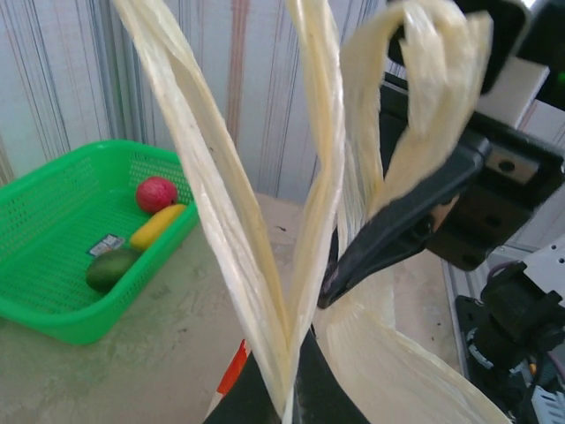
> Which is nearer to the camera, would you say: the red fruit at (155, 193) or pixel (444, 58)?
pixel (444, 58)
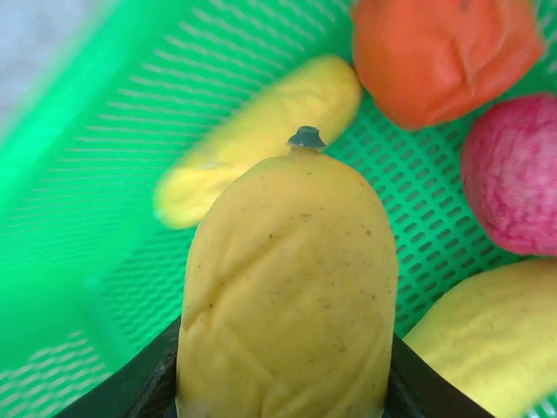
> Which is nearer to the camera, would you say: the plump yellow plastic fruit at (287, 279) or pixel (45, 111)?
plump yellow plastic fruit at (287, 279)
